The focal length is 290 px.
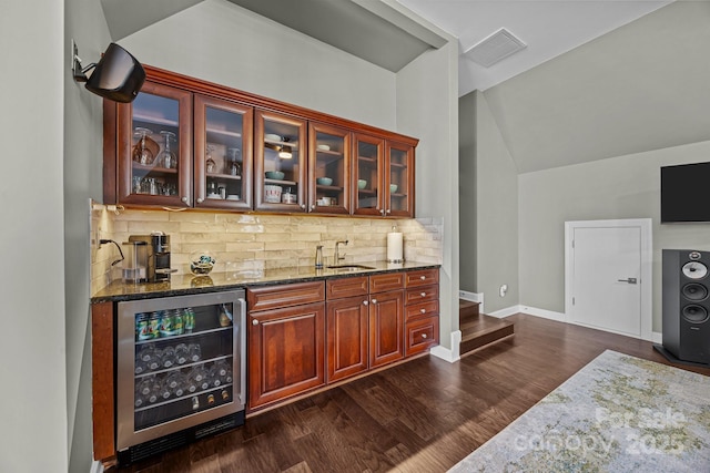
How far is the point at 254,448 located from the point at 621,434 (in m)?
2.32

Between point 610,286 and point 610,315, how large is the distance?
38 centimetres

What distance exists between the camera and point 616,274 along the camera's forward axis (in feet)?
12.5

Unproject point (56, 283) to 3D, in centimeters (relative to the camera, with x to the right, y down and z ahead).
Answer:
(-99, 15, 97)

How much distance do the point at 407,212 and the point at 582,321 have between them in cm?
313

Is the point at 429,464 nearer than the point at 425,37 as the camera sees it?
Yes

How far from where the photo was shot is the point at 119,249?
1.94 meters

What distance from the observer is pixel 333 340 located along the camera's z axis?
240cm

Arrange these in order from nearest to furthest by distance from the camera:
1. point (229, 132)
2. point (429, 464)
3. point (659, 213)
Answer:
point (429, 464)
point (229, 132)
point (659, 213)

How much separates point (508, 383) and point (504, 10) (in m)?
3.28

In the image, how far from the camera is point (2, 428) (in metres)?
0.71

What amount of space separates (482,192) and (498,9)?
220 centimetres

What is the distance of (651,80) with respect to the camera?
302cm

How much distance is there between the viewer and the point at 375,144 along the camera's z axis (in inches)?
117

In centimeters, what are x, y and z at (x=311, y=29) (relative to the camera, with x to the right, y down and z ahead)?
(-43, -202, 286)

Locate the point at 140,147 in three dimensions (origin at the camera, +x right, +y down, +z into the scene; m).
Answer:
(-1.39, -0.57, 1.90)

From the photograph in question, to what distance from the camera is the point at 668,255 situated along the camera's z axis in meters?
3.08

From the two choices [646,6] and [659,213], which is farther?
[659,213]

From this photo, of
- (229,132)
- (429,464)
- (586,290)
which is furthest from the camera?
(586,290)

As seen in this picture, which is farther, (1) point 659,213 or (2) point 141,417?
(1) point 659,213

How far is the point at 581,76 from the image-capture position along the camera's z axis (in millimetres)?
3324

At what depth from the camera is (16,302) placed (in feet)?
2.63

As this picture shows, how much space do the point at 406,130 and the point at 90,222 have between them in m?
3.03
